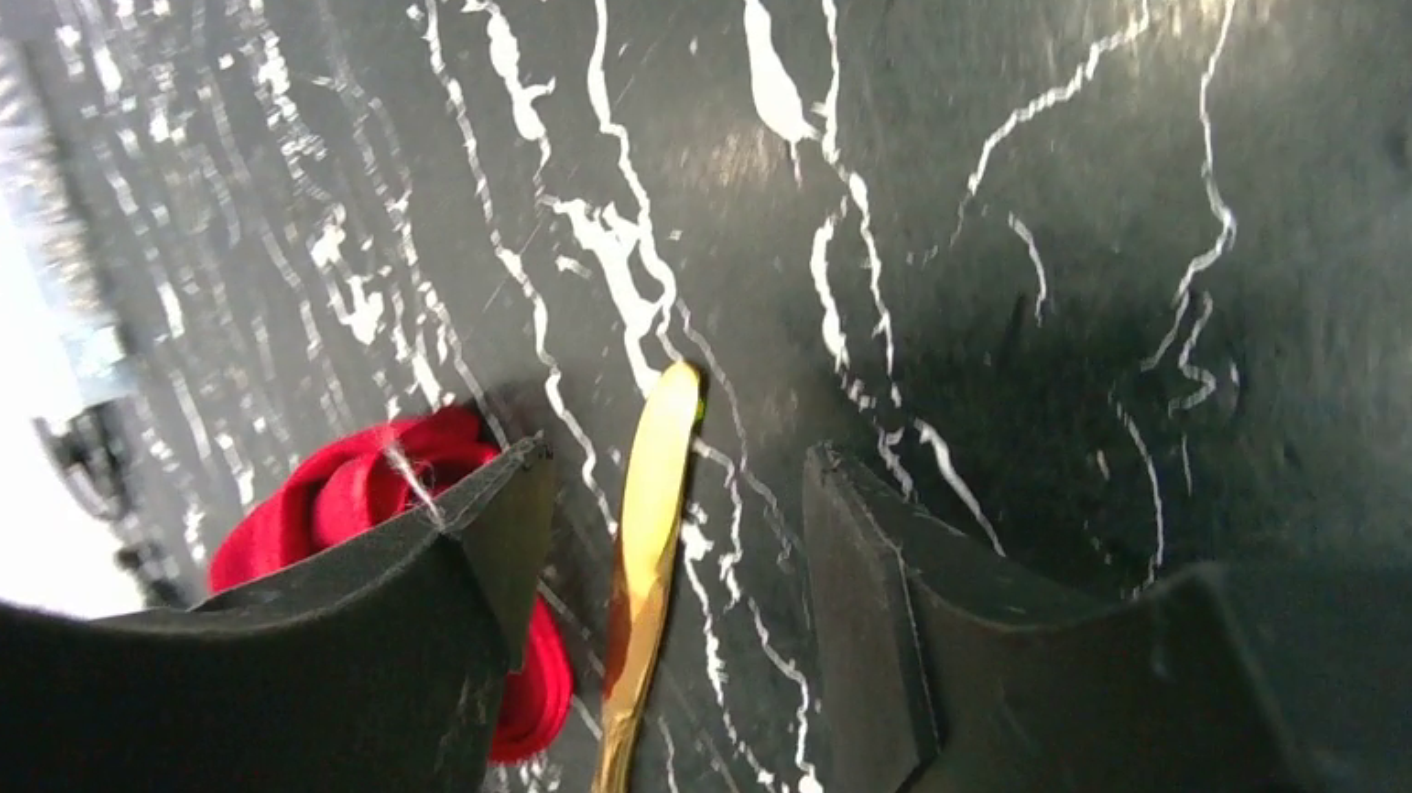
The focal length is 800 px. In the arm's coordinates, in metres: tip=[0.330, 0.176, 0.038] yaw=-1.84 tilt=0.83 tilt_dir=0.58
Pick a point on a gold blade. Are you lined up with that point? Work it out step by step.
Gold blade: at (671, 411)
Spot straight below the gripper: (756, 412)
Gap right in the image ≈ -0.024 m
Gap up in the image ≈ -0.007 m
Image right, in the arm's axes = (cos(yaw), sin(yaw)) = (cos(-1.84), sin(-1.84)) = (-0.266, -0.964)
Image up, in the arm's axes = (-sin(yaw), cos(yaw)) = (0.964, -0.266)
Move = gap right · image right + gap up · image up = -0.024 · (-0.266, -0.964) + (-0.007) · (0.964, -0.266) = (0.000, 0.025) m
Target = tip + move = (0.330, 0.176) + (0.000, 0.025) = (0.330, 0.201) m
Length of the move = √(0.000² + 0.025²) = 0.025 m
Lined up (within 0.02 m)? 0.025 ≥ 0.02, so no
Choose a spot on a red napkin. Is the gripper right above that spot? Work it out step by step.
Red napkin: at (326, 502)
Spot straight below the gripper: (756, 412)
Gap right in the image ≈ -0.146 m
Gap up in the image ≈ -0.063 m
Image right, in the arm's axes = (cos(yaw), sin(yaw)) = (cos(-1.84), sin(-1.84)) = (-0.266, -0.964)
Image up, in the arm's axes = (-sin(yaw), cos(yaw)) = (0.964, -0.266)
Move = gap right · image right + gap up · image up = -0.146 · (-0.266, -0.964) + (-0.063) · (0.964, -0.266) = (-0.022, 0.158) m
Target = tip + move = (0.330, 0.176) + (-0.022, 0.158) = (0.308, 0.334) m
Length of the move = √((-0.022)² + 0.158²) = 0.160 m
Lined up (within 0.02 m)? 0.160 ≥ 0.02, so no
